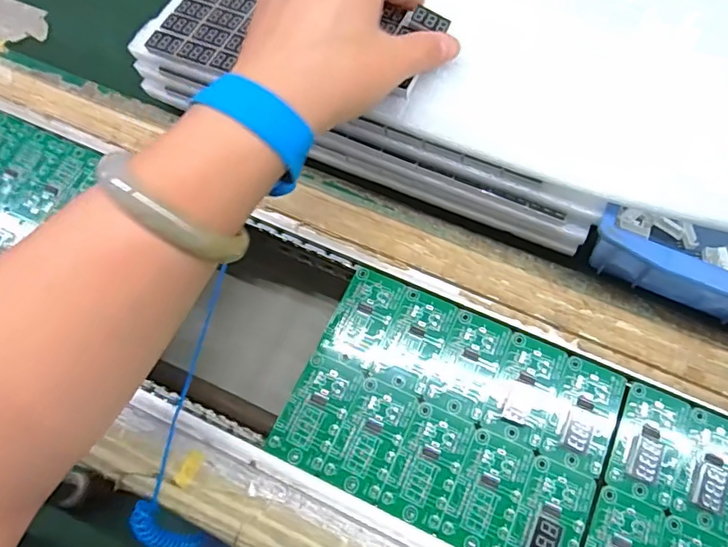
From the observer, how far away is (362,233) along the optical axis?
0.351 metres

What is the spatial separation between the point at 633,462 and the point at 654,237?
13.9cm

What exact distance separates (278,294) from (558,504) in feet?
0.935

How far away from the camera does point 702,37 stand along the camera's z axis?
0.953ft

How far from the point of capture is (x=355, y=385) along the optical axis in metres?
0.328

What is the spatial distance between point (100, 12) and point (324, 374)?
0.374 metres

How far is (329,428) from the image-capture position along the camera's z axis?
1.054 feet

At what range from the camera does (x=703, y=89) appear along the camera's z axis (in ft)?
0.909

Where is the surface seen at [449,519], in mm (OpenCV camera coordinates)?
(50, 137, 295)

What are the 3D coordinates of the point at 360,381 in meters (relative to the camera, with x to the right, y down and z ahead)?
(0.000, 0.066, 0.328)

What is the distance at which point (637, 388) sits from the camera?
0.305m

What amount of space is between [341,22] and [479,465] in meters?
0.247

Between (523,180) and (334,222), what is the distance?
0.133 metres

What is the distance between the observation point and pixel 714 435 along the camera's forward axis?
0.288 meters

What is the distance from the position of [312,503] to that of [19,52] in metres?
0.418

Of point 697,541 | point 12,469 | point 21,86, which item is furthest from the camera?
point 21,86

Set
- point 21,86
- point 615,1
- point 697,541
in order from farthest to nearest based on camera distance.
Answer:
point 21,86, point 615,1, point 697,541

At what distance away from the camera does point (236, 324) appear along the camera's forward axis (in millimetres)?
467

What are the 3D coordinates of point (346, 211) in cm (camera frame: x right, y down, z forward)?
(-0.9, -4.2, 35.5)

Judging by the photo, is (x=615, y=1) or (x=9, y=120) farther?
(x=9, y=120)

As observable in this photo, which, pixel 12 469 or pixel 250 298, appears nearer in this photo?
pixel 12 469

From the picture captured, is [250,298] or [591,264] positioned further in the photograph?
[250,298]

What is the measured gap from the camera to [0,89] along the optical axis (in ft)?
1.434
